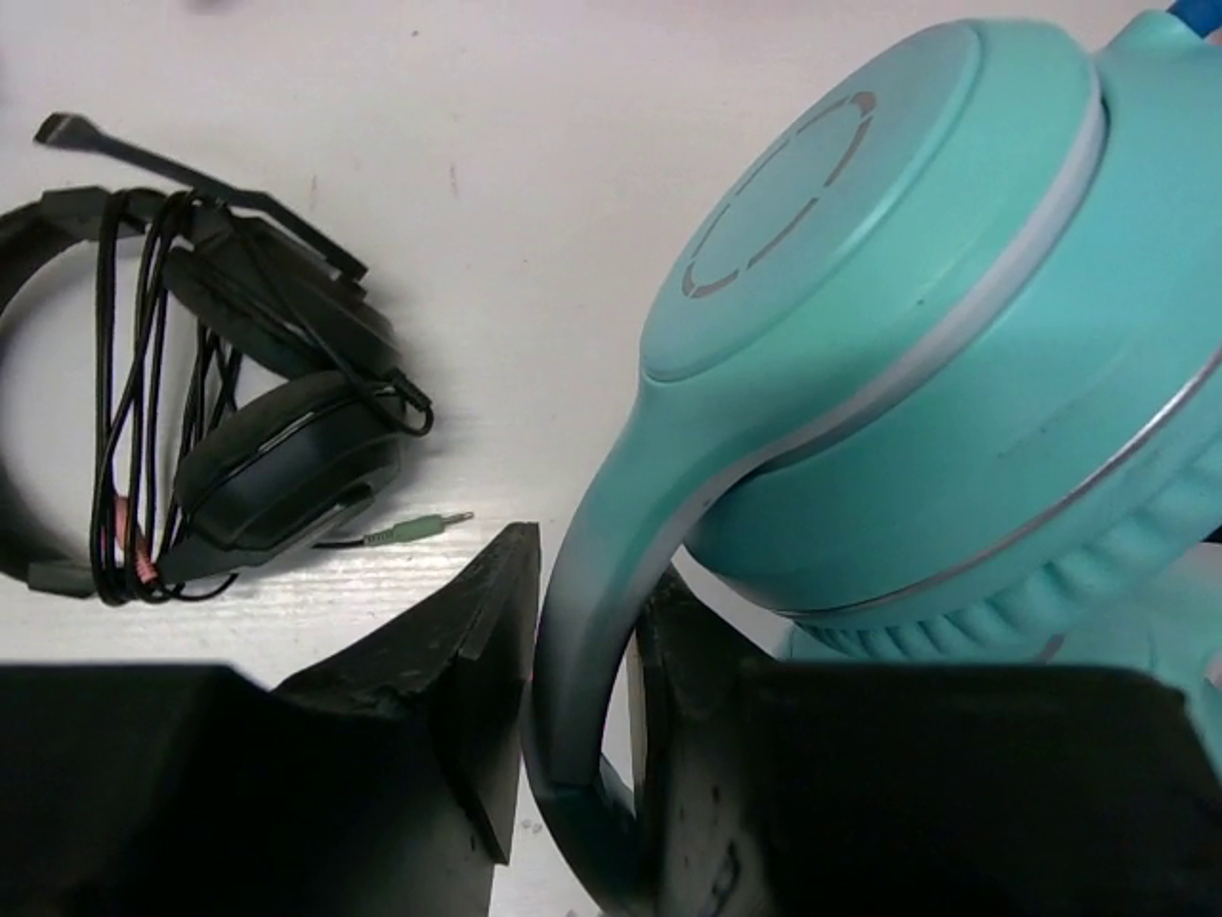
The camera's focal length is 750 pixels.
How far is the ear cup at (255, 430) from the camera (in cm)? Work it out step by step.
Actual size ≈ 6.9 cm
Edges: (174, 487), (338, 372)
Size in the image = √((338 − 174)² + (487 − 372)²) = 200 px
Depth = focal length × actual size ÷ size in the image = 750 × 6.9 ÷ 200 = 25.9 cm
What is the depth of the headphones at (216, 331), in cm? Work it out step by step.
Actual size ≈ 14.7 cm
Edges: (216, 180), (216, 575)
Size in the image = 575 − 180 = 395 px
Depth = focal length × actual size ÷ size in the image = 750 × 14.7 ÷ 395 = 27.9 cm
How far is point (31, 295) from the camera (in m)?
0.317
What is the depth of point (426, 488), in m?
0.334
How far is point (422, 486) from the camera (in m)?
0.334
